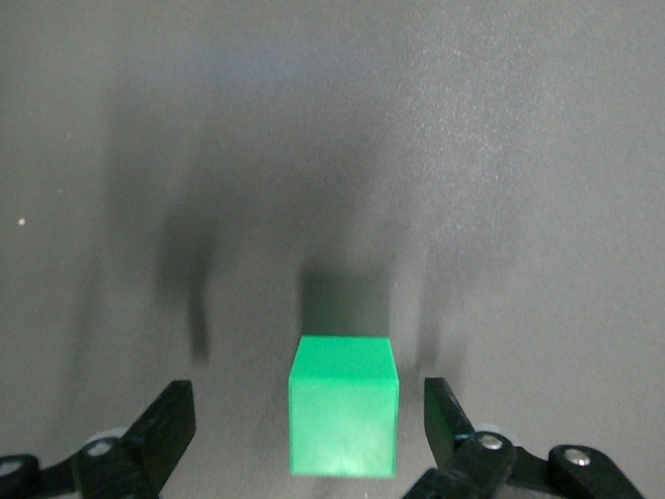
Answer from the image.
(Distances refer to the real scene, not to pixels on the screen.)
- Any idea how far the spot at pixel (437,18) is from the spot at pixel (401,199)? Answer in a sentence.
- As the crow flies, the spot at pixel (437,18) to the spot at pixel (401,199) is 2.4 inches.
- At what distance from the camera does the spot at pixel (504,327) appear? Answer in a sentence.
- Judging by eye, the spot at pixel (504,327) is 6.0 inches from the camera.
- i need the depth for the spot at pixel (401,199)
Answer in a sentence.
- The scene depth at the spot at pixel (401,199) is 5.7 inches.
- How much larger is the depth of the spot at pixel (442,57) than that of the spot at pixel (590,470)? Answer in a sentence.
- Along the optical axis, the spot at pixel (442,57) lies beyond the spot at pixel (590,470) by 1.7 inches.
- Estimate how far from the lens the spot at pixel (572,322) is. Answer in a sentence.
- From where the picture was taken, the spot at pixel (572,322) is about 5.9 inches away.
